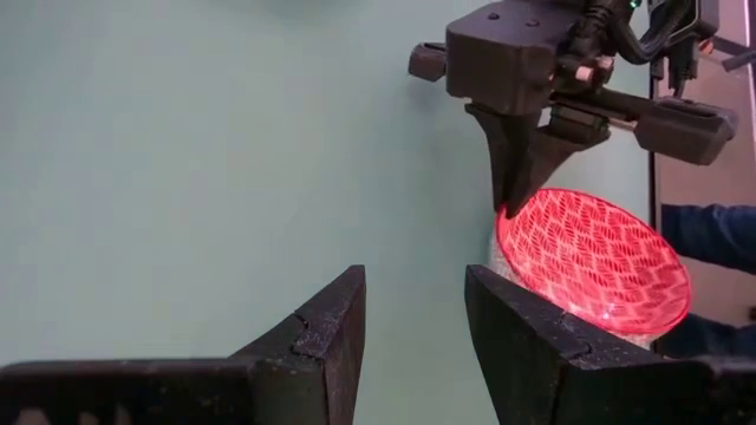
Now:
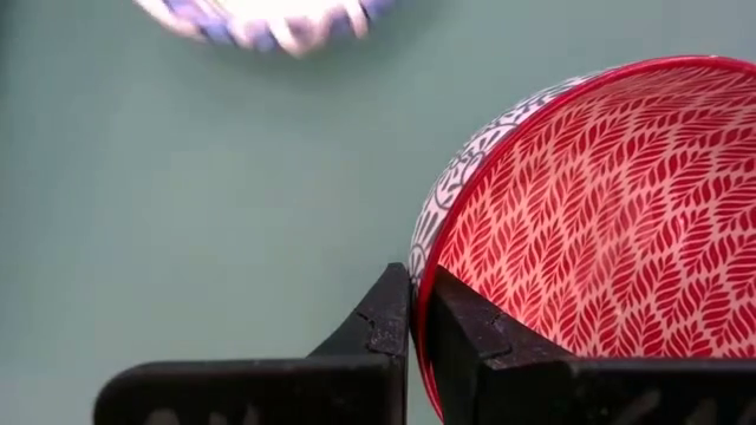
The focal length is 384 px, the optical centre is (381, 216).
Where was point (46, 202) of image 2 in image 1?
[22, 30]
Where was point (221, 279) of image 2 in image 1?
[199, 114]
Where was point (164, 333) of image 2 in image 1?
[146, 151]
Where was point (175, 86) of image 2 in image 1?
out of view
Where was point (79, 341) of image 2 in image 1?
[59, 151]
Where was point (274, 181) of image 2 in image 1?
[245, 49]
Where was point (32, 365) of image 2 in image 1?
[6, 166]
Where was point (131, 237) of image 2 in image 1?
[115, 73]
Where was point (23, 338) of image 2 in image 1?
out of view
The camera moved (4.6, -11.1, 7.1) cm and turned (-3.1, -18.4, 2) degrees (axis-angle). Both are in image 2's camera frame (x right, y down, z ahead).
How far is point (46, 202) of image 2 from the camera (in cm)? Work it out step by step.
In image 1: (22, 30)
Lens distortion: small
Without the rotation = (22, 30) rotated by (3.1, 18.4, -2) degrees = (194, 53)
Shift in y = 53 - 202 = -149 px
Pixels from centre = 53 - 216 = -163 px
Depth = (focal length × move down - pixels from centre × move ahead) / shift = (384 × (-11.1) - (-163) × 7.1) / (-149) = (-4262.4 - (-1157.3)) / (-149) = -3105.1 / (-149) = 20.8 cm
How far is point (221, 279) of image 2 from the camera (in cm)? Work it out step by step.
In image 1: (199, 114)
Lens distortion: small
Without the rotation = (199, 114) rotated by (3.1, 18.4, -2) degrees = (329, 106)
Shift in y = 106 - 279 = -173 px
Pixels from centre = 106 - 216 = -110 px
Depth = (focal length × move down - pixels from centre × move ahead) / shift = (384 × (-11.1) - (-110) × 7.1) / (-173) = (-4262.4 - (-781)) / (-173) = -3481.4 / (-173) = 20.1 cm
